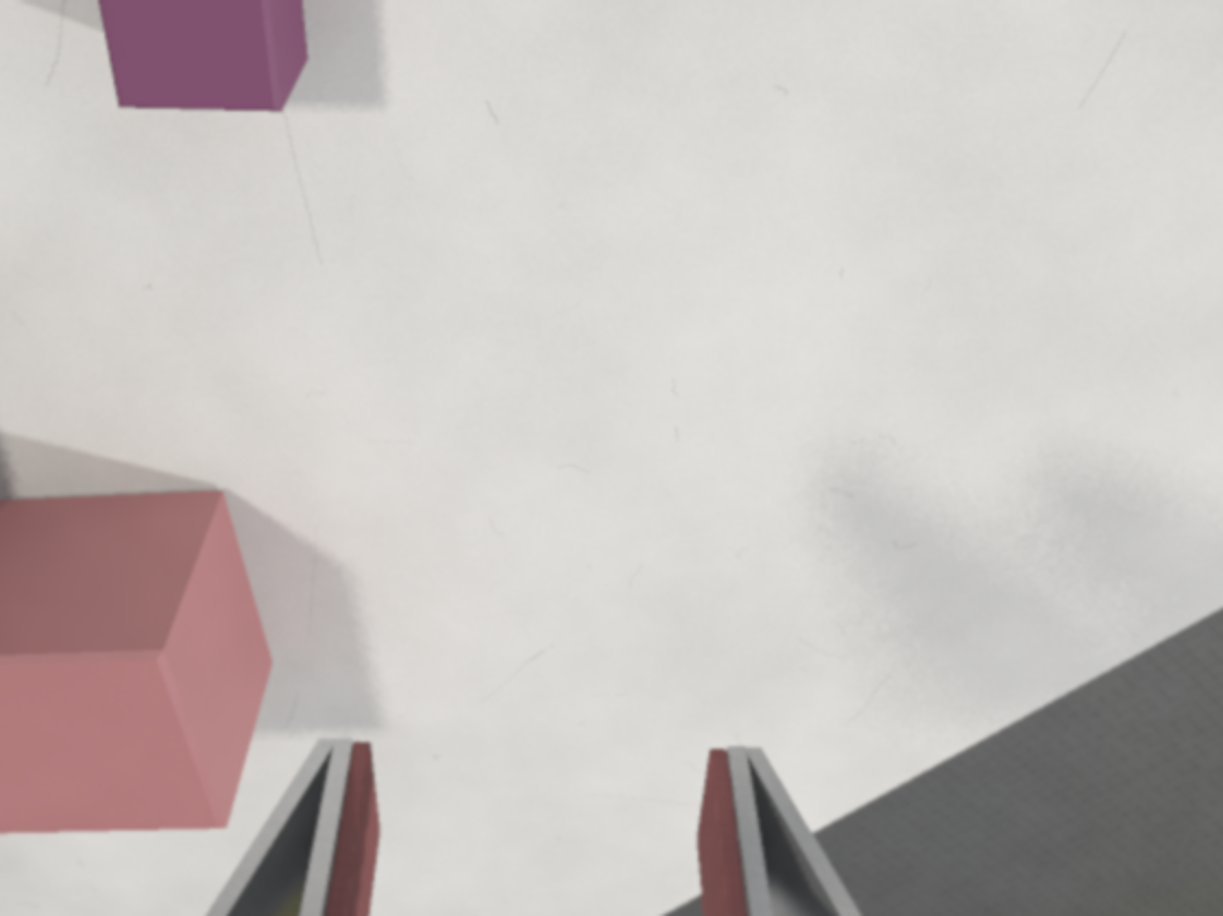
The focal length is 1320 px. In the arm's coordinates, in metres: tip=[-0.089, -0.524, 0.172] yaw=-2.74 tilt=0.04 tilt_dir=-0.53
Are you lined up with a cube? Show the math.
Cube: pixel (206, 53)
Going straight down, the gripper lands at: (566, 232)
Error right in the image ≈ -0.056 m
Error up in the image ≈ 0.041 m
Image right, in the arm's axes = (cos(yaw), sin(yaw)) = (cos(-2.74), sin(-2.74)) = (-0.920, -0.391)
Image up, in the arm's axes = (-sin(yaw), cos(yaw)) = (0.391, -0.920)
Move = error right * image right + error up * image up = -0.056 * (-0.920, -0.391) + 0.041 * (0.391, -0.920) = (0.068, -0.016) m
Target = tip + move = (-0.089, -0.524) + (0.068, -0.016) = (-0.021, -0.540) m
Distance to move = sqrt(0.068^2 + (-0.016)^2) = 0.070 m
Lined up (within 0.02 m)? 0.070 >= 0.02, so no
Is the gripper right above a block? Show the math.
Block: pixel (97, 664)
Going straight down, the gripper lands at: (566, 232)
Error right in the image ≈ -0.087 m
Error up in the image ≈ -0.066 m
Image right, in the arm's axes = (cos(yaw), sin(yaw)) = (cos(-2.74), sin(-2.74)) = (-0.920, -0.391)
Image up, in the arm's axes = (-sin(yaw), cos(yaw)) = (0.391, -0.920)
Move = error right * image right + error up * image up = -0.087 * (-0.920, -0.391) + (-0.066) * (0.391, -0.920) = (0.054, 0.095) m
Target = tip + move = (-0.089, -0.524) + (0.054, 0.095) = (-0.035, -0.429) m
Distance to move = sqrt(0.054^2 + 0.095^2) = 0.109 m
Lined up (within 0.02 m)? 0.109 >= 0.02, so no
